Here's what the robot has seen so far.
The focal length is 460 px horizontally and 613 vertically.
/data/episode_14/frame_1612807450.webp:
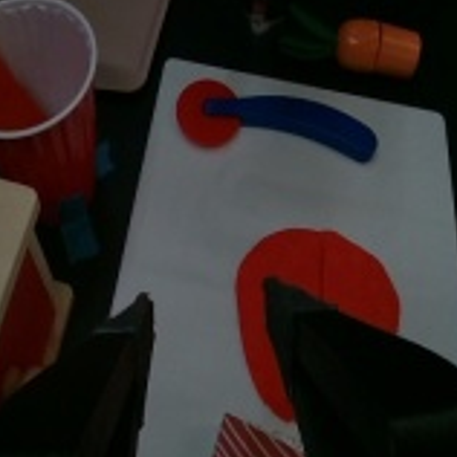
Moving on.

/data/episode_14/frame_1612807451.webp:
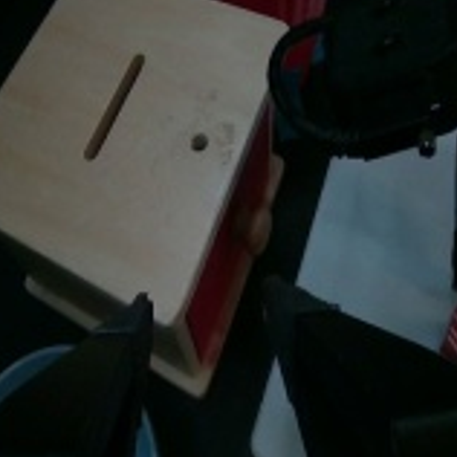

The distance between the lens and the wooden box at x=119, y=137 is twenty-four centimetres.
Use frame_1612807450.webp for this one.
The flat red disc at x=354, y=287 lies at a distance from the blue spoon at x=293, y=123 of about thirteen centimetres.
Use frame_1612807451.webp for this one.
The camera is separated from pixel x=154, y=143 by twenty-four centimetres.
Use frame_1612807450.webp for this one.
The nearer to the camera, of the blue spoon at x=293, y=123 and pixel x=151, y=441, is pixel x=151, y=441.
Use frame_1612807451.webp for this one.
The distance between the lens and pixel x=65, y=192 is twenty-three centimetres.
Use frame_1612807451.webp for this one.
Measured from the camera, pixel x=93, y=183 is twenty-three centimetres away.
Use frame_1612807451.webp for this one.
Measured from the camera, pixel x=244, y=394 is thirty centimetres away.
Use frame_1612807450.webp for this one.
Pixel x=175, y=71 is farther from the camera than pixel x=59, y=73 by ten centimetres.
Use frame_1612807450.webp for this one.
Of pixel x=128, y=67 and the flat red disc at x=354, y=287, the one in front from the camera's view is the flat red disc at x=354, y=287.
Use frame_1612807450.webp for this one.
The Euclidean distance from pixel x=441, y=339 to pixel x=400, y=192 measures ten centimetres.
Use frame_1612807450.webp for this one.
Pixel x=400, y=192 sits forty-one centimetres from the camera.
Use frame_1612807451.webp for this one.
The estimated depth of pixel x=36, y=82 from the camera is twenty-six centimetres.
